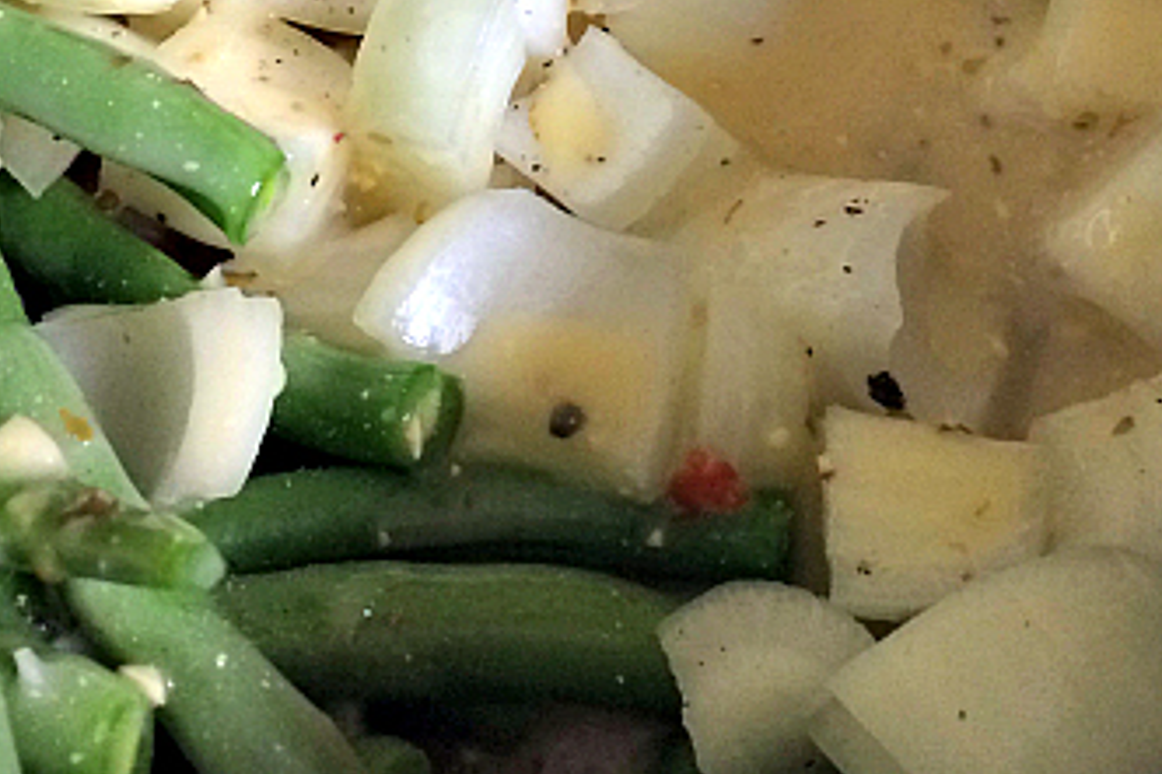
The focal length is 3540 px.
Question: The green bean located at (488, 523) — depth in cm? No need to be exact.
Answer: ~31 centimetres

